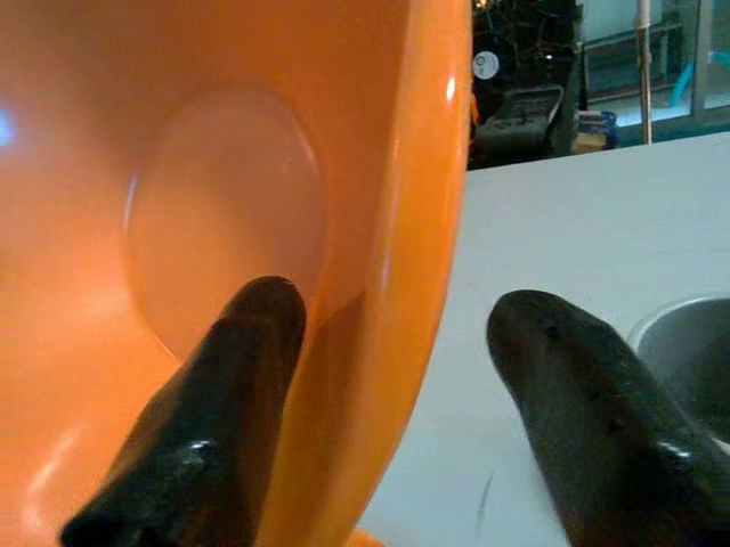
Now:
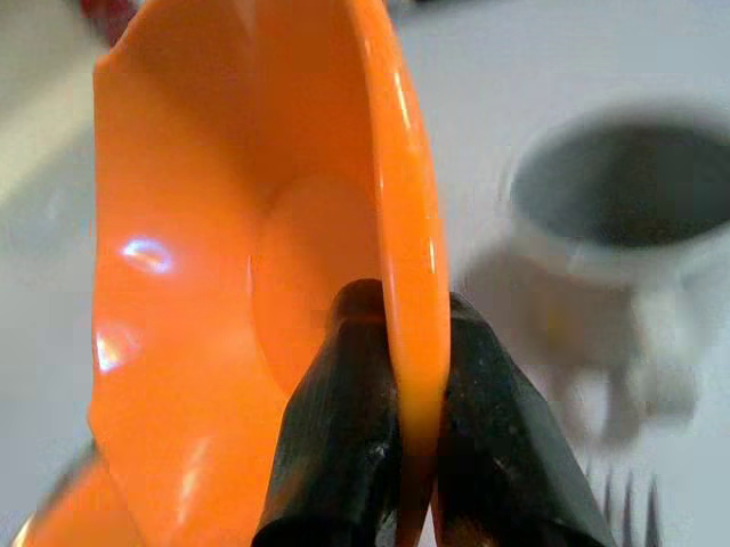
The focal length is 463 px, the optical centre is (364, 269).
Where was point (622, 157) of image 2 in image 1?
[709, 328]
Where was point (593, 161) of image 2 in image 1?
[682, 329]
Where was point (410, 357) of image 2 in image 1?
moved
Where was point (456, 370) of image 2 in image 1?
on the gripper
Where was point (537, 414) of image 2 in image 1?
on the gripper
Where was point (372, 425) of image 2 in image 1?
on the gripper
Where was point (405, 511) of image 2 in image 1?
on the gripper
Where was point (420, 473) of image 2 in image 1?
on the gripper
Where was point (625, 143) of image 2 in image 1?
[712, 315]
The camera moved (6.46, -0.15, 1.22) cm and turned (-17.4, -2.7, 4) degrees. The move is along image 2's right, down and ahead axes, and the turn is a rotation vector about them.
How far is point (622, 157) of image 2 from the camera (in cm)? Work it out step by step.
Match in image 1: (709, 328)
Lens distortion: small
Corrected for the turn = (709, 328) rotated by (17.4, 2.7, -4) degrees = (749, 159)
Disparity in x = 749 − 622 = 127 px
Pixels from centre = 749 − 364 = 385 px
Depth = (focal length × move right − pixels from centre × move ahead) ÷ disparity = (463 × 6.46 − 385 × 1.22) ÷ 127 = (2990.98 − 469.7) ÷ 127 = 2521.28 ÷ 127 = 19.9 cm
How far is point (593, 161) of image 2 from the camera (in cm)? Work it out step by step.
Match in image 1: (682, 329)
Lens distortion: small
Corrected for the turn = (682, 329) rotated by (17.4, 2.7, -4) degrees = (719, 162)
Disparity in x = 719 − 593 = 126 px
Pixels from centre = 719 − 364 = 355 px
Depth = (focal length × move right − pixels from centre × move ahead) ÷ disparity = (463 × 6.46 − 355 × 1.22) ÷ 126 = (2990.98 − 433.1) ÷ 126 = 2557.88 ÷ 126 = 20.3 cm
